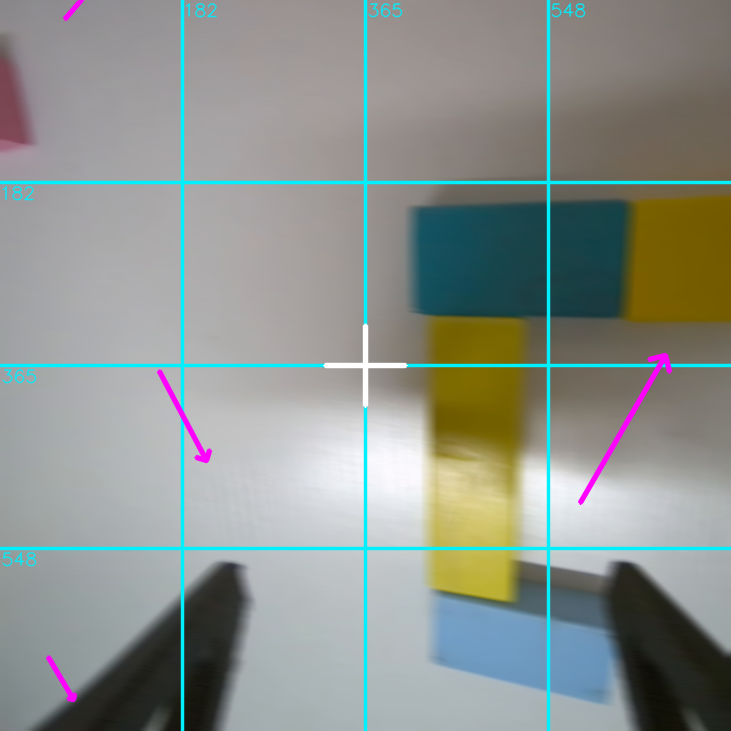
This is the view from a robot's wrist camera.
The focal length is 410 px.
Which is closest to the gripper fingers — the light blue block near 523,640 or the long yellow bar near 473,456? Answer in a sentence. The answer is the long yellow bar.
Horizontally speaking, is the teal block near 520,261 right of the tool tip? Yes.
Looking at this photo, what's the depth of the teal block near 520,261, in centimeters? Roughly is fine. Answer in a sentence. It's about 12 cm away.
